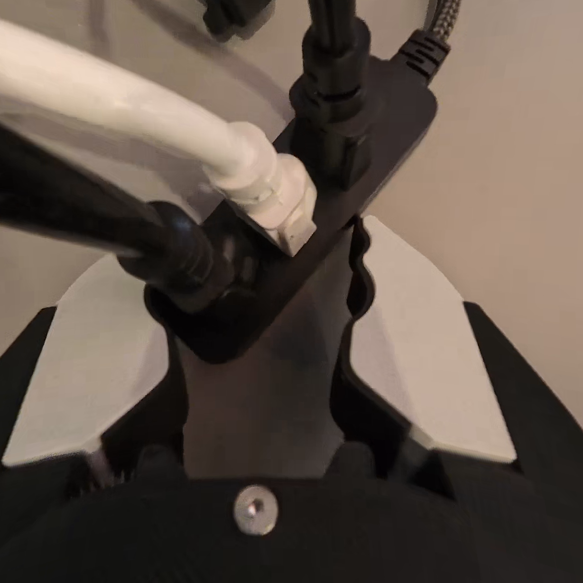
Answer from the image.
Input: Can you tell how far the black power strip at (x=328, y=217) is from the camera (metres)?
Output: ~0.124m
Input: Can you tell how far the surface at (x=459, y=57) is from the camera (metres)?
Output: ~0.152m
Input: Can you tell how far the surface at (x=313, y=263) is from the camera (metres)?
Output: ~0.126m
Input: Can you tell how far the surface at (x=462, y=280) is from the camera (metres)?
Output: ~0.153m
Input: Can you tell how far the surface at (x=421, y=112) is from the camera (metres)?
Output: ~0.130m
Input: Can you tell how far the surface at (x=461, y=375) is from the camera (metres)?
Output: ~0.079m
